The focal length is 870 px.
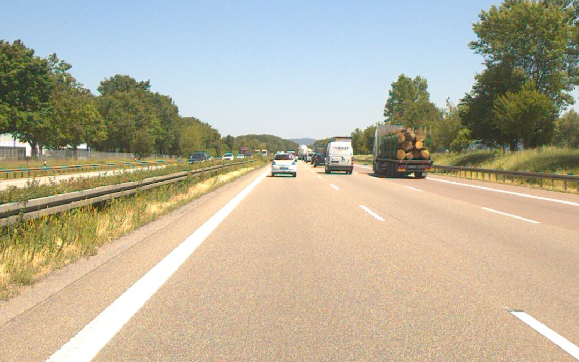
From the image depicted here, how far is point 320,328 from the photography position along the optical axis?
7807 mm

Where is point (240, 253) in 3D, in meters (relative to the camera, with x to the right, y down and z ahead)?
(-0.76, 1.06, 13.51)

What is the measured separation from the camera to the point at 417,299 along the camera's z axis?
370 inches

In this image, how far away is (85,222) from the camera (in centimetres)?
1460

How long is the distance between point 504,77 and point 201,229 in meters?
64.9

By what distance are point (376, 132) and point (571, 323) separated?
64086 millimetres

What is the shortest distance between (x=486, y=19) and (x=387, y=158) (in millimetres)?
20876

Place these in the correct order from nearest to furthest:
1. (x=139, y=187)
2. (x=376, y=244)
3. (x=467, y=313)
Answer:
(x=467, y=313) < (x=376, y=244) < (x=139, y=187)

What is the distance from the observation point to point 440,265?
40.1 feet

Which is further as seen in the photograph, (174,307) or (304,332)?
(174,307)

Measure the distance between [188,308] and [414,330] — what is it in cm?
235

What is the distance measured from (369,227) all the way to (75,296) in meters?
9.72

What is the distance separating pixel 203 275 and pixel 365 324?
11.9 feet

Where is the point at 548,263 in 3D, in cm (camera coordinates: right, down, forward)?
(378, 115, 1263)

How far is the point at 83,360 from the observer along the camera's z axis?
22.1 feet

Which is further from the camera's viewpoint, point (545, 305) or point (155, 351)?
point (545, 305)

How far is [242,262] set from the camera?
1233 centimetres

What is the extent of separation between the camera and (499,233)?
17.6 meters

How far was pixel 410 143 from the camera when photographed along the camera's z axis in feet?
193

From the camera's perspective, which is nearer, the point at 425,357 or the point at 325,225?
the point at 425,357

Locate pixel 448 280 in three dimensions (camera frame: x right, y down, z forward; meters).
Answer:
(1.96, 1.17, 10.72)

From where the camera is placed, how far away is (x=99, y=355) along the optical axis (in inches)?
262

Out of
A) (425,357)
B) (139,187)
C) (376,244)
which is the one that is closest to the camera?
(425,357)
